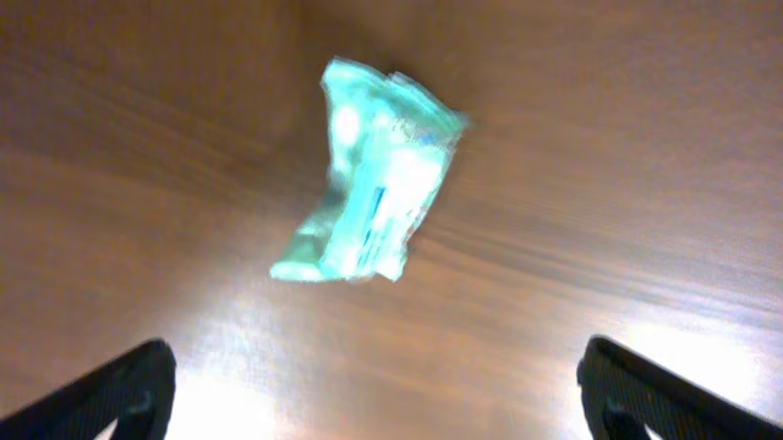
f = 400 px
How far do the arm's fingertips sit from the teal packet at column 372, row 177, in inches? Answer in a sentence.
The distance separating the teal packet at column 372, row 177 from the fingertips is 4.5 inches.
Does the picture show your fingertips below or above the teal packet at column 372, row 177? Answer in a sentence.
The fingertips appear below the teal packet at column 372, row 177 in the picture.
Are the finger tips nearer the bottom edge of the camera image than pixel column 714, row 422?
No.
